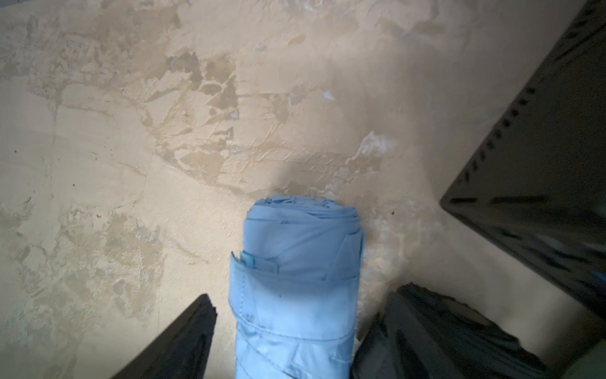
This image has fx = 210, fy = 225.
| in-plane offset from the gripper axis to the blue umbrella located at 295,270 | left by 0.3 cm / up by 0.2 cm |
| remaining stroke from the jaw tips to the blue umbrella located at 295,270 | 1.9 cm |
